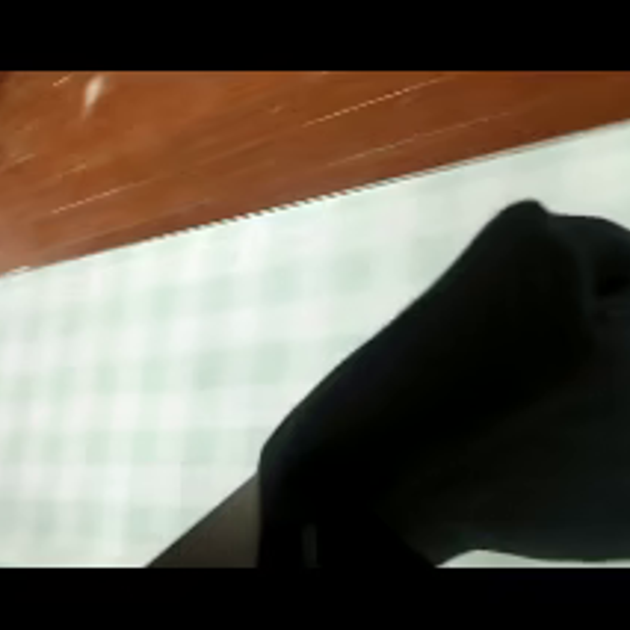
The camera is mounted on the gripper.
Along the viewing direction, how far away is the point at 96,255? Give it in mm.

833 mm.

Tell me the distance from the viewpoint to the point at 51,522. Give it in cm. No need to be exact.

76 cm.

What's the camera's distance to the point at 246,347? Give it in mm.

662 mm.

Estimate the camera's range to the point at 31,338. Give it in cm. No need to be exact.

87 cm.

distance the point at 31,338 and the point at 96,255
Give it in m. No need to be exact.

0.15 m.

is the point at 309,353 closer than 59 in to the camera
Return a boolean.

True

